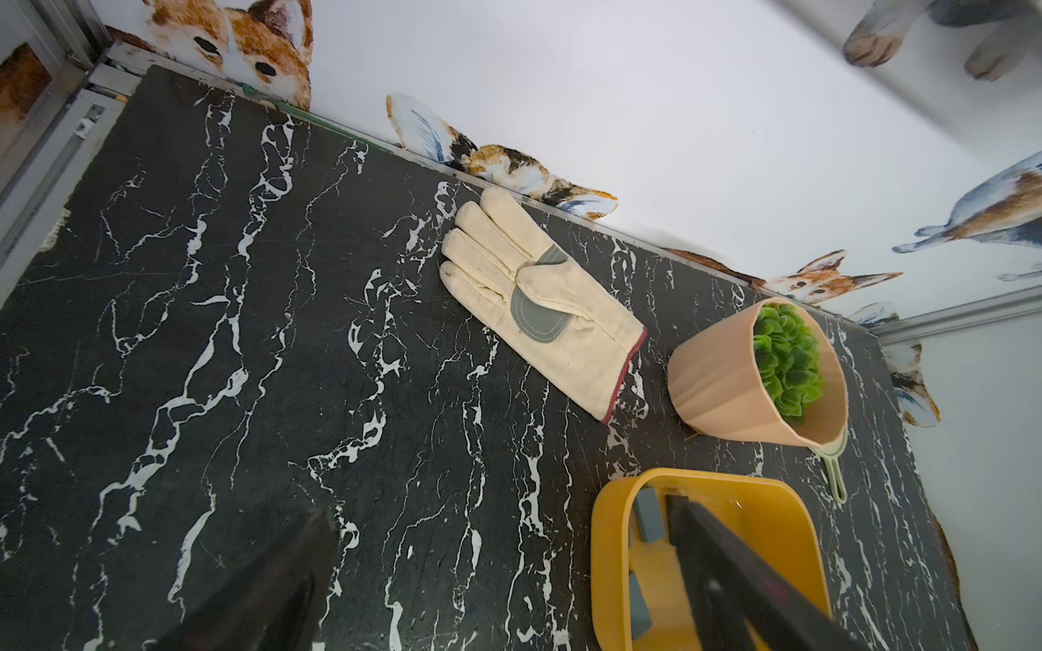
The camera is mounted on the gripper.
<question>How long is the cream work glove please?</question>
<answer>242 millimetres</answer>
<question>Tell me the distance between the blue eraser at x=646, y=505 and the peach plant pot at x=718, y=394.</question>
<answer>126 millimetres</answer>
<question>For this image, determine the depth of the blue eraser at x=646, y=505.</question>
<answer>365 millimetres</answer>
